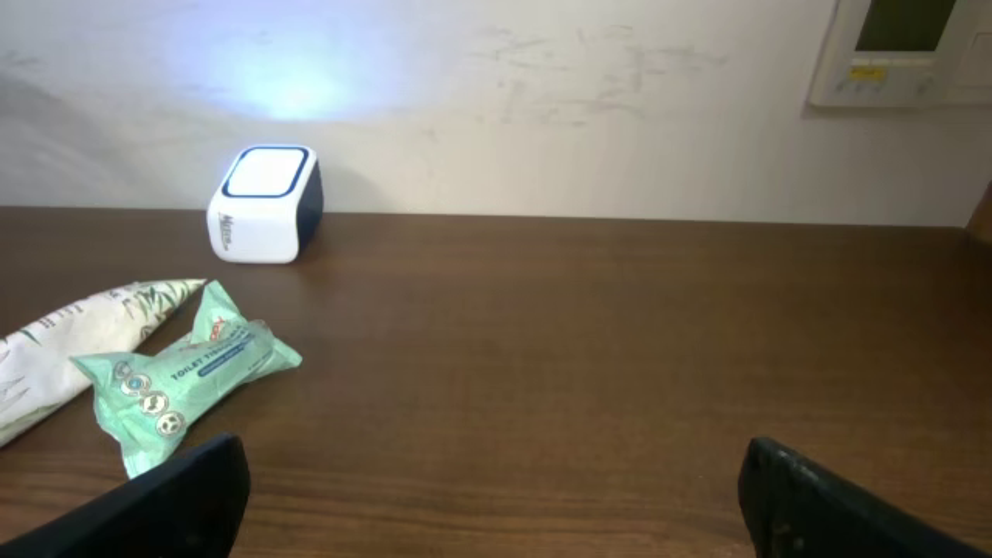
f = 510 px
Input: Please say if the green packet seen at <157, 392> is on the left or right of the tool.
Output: left
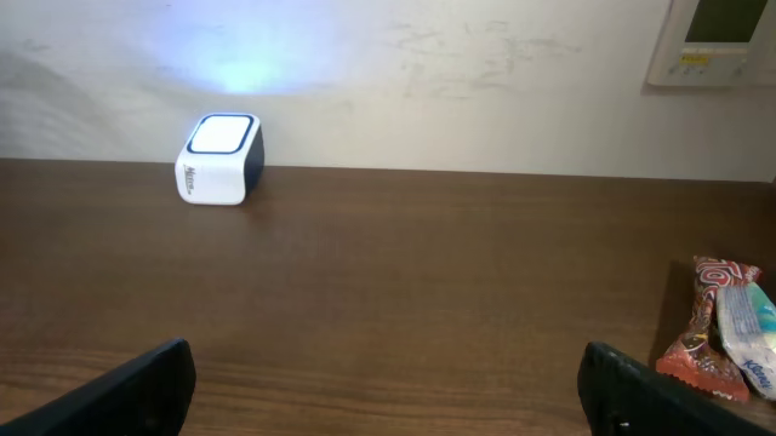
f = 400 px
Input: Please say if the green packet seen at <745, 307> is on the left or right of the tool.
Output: right
